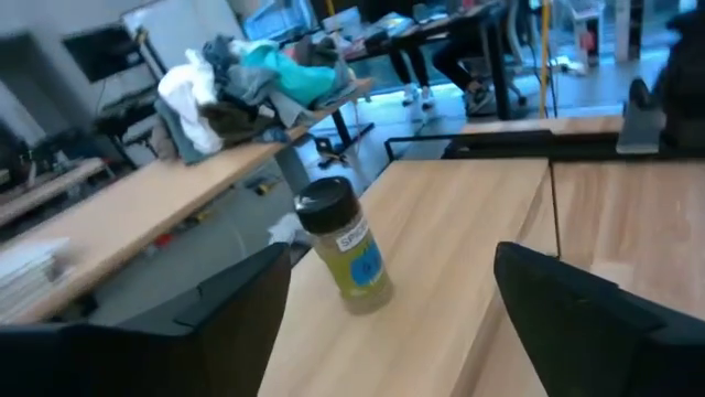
Prompt: So how far is point x=640, y=30 from point x=486, y=145 (metres)?
Response: 2.94 meters

Prompt: I want to know how far point x=239, y=125 is from the camera. Measure in metres.
Response: 1.25 meters

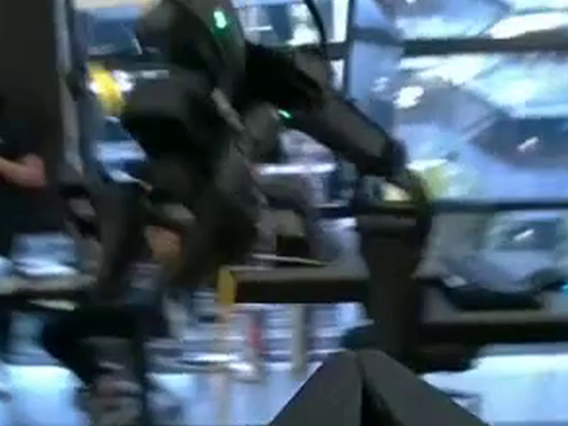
Prompt: So how far is point x=533, y=109 from point x=467, y=185 (metres)?
Response: 0.47 meters

Prompt: I want to know how far point x=72, y=39 is from the camera. Measure in metres.
Response: 2.77 meters

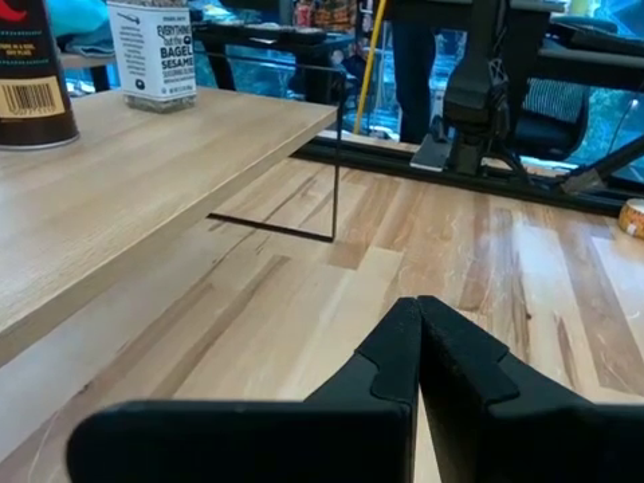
Prompt: So how far is point x=577, y=250 from point x=344, y=240 (metres)?
Response: 0.30 meters

Prompt: I want to know how far point x=78, y=55 is from the camera. Measure in metres.
Response: 1.17 meters

